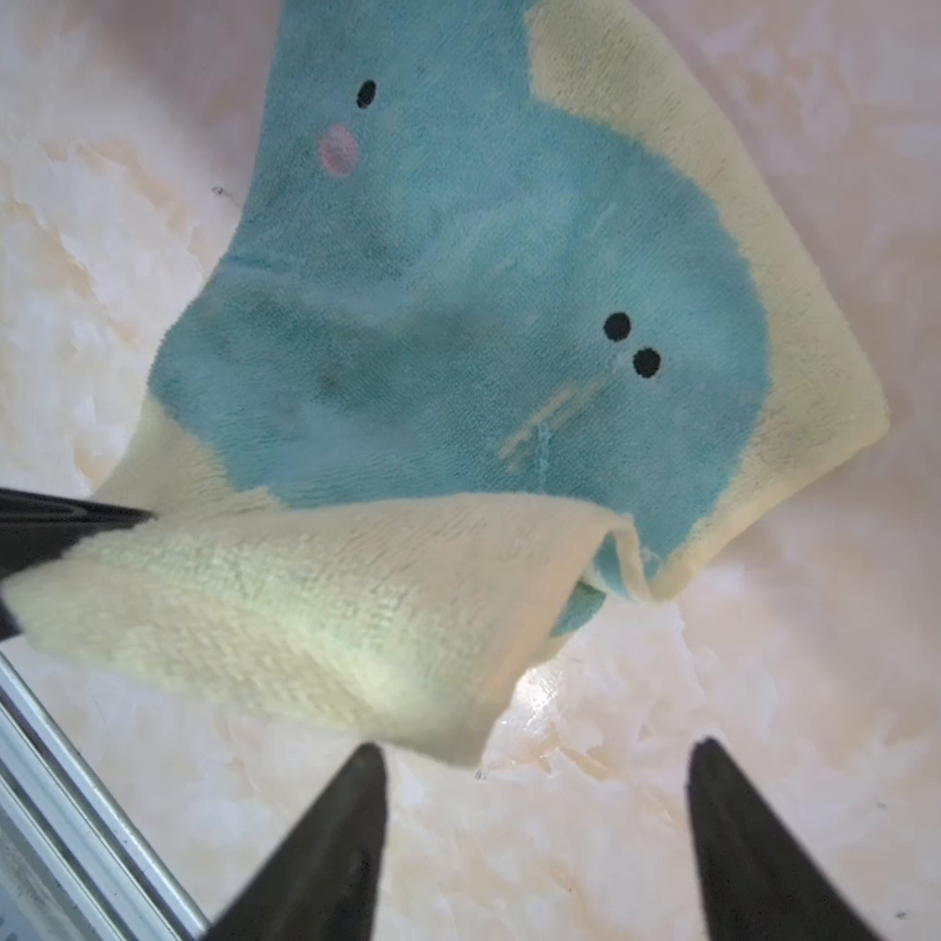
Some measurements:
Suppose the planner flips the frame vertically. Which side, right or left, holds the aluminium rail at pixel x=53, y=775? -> left
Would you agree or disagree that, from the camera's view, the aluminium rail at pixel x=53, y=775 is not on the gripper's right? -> agree
